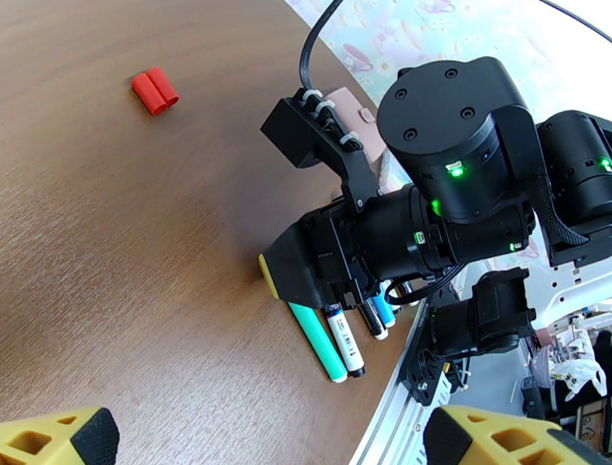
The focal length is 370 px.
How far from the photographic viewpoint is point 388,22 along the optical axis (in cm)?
54.4

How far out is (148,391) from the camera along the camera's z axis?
0.657 ft

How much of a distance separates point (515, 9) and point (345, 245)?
1.773ft

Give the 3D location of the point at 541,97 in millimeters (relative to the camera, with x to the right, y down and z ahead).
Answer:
(410, -235, 484)

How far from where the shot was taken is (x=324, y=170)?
403 millimetres

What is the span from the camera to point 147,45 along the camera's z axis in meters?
0.297

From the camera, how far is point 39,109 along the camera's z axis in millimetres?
206

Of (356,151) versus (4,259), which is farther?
(356,151)

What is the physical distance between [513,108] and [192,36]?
1.130 ft

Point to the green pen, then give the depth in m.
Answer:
[320, 346], 0.296 m

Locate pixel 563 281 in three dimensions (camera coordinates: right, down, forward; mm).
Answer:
(276, 47, 306)

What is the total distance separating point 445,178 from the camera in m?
0.144

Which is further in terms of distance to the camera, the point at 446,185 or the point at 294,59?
the point at 294,59

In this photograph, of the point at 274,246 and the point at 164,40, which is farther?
the point at 164,40

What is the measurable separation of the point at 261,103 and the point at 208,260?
19.7 centimetres

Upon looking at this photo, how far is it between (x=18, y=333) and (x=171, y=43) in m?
0.306

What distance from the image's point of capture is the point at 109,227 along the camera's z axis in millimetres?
222

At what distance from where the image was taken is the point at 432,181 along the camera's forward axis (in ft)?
0.489
